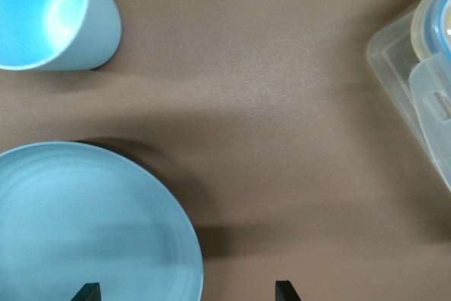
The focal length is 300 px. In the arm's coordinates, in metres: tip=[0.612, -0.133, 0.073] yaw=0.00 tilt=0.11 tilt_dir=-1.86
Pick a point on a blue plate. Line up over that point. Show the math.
Blue plate: pixel (62, 216)
Where the gripper would land: (196, 235)
Offset right in the image ~ -0.111 m
Offset up in the image ~ 0.012 m
Image right, in the arm's axes = (cos(yaw), sin(yaw)) = (cos(0.00), sin(0.00)) = (1.000, 0.000)
Image up, in the arm's axes = (-sin(yaw), cos(yaw)) = (0.000, 1.000)
Move = offset right * image right + offset up * image up = -0.111 * (1.000, 0.000) + 0.012 * (0.000, 1.000) = (-0.111, 0.012) m
Goal = tip + move = (0.612, -0.133) + (-0.111, 0.012) = (0.501, -0.121) m
Distance to move = sqrt((-0.111)**2 + 0.012**2) = 0.112 m
Lined up to begin with (within 0.02 m)? 0.112 >= 0.02, so no
